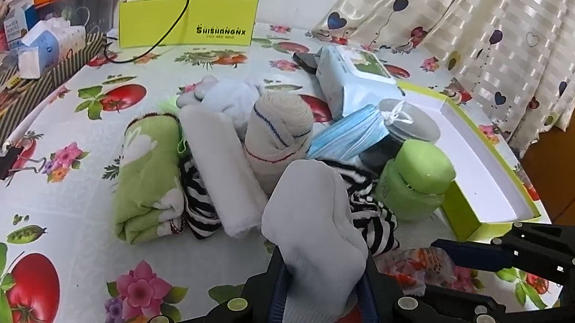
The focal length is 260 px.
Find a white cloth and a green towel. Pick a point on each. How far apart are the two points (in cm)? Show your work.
White cloth: at (307, 215), depth ≈ 10.3 cm
Green towel: at (148, 200), depth ≈ 13.6 cm
Offset in the image plane ≈ 9.9 cm
Depth offset = 13.6 − 10.3 = 3.3 cm
Distance = √(offset in the image plane² + depth offset²) = √(9.9² + 3.3²) = 10.4 cm
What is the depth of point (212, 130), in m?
0.169
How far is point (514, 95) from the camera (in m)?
0.700
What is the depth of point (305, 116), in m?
0.168
